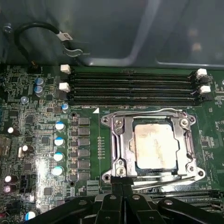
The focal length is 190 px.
Query: Quick one: how much further out is the spot at pixel (216, 98) than the cpu at (155, 145)?
(1) 35mm
(2) 131mm
(3) 68mm
(4) 254mm
Result: 1
Query: Quick one: how much further out is the spot at pixel (179, 122) than the spot at pixel (20, 178)?
(1) 39mm
(2) 64mm
Result: 1
Query: How far into the scene is the metal-framed socket at (117, 140), counting from the camera?
(1) 183mm
(2) 106mm
(3) 315mm
Result: 1
Query: please estimate depth for the spot at pixel (24, 106)
(1) 93mm
(2) 187mm
(3) 377mm
Result: 2
Query: distance camera the spot at pixel (178, 122)
(1) 789mm
(2) 311mm
(3) 195mm
(4) 495mm
Result: 3
